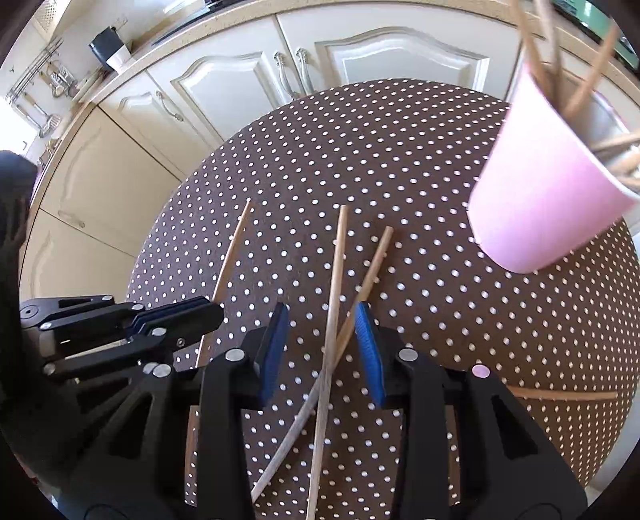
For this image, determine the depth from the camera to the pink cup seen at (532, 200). It's roughly 7.5cm from the lens.
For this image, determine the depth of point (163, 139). It's roughly 72.6cm from the lens.
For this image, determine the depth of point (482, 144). It's roughly 16.3cm from the lens.
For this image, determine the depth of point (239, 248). It's roughly 18.2cm from the lens.
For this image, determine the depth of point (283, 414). It's roughly 13.5cm from the lens.
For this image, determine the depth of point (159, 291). It's roughly 18.8cm from the lens.
